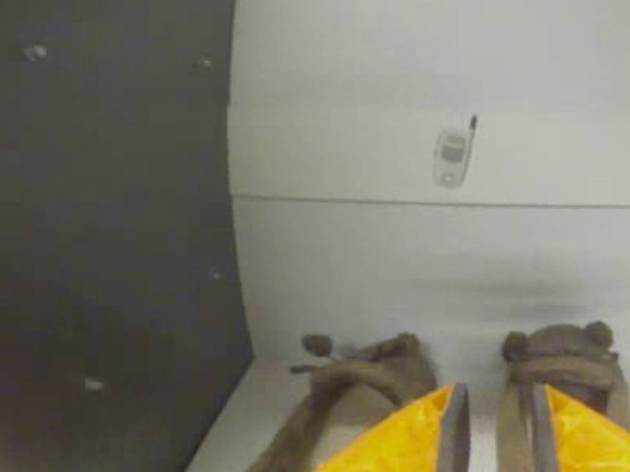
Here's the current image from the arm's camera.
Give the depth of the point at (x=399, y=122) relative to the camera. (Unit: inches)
14.6 inches
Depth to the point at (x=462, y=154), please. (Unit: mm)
365 millimetres
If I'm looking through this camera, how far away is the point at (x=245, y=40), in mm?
380 millimetres
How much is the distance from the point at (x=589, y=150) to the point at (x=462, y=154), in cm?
9.5 centimetres
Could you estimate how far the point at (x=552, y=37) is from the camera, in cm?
32.6 centimetres
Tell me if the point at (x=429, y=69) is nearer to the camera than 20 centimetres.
no
